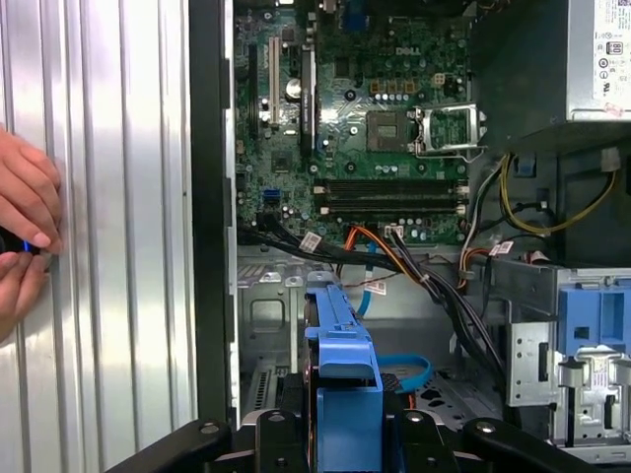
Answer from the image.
The point at x=27, y=267 or the point at x=218, y=174, which one's closer?
The point at x=218, y=174.

How far away does the point at x=566, y=145 sit from the point where this was shot in millimeters?
About 360 mm.

distance from camera to the point at x=443, y=61 in millimeters?
About 408 mm.

